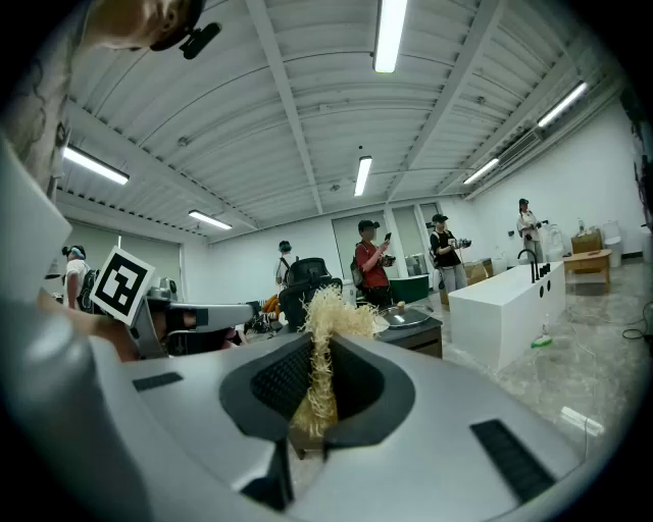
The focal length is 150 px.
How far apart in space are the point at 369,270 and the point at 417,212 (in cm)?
356.9

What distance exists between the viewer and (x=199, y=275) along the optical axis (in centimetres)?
387.8

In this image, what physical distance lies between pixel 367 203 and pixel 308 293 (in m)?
3.66

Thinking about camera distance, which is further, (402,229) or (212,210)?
(402,229)

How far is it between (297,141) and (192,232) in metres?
4.23

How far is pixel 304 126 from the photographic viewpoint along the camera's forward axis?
1618mm

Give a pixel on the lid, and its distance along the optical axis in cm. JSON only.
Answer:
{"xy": [405, 317], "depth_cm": 67.2}

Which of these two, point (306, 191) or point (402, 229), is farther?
point (402, 229)

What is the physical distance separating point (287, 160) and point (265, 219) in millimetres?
2369

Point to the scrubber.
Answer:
[324, 348]

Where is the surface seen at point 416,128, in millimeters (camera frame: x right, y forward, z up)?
(1405, 1755, 1972)

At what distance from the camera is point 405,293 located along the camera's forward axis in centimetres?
329.5

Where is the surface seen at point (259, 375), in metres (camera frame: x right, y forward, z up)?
(-0.033, 0.062, -0.060)

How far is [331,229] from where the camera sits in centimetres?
424.4

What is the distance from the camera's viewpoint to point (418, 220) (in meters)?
4.09

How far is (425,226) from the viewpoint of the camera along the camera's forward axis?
4.00 m

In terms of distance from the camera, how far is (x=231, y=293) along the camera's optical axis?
416.5cm

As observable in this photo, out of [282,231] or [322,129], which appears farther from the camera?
[282,231]

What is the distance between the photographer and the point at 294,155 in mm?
2099
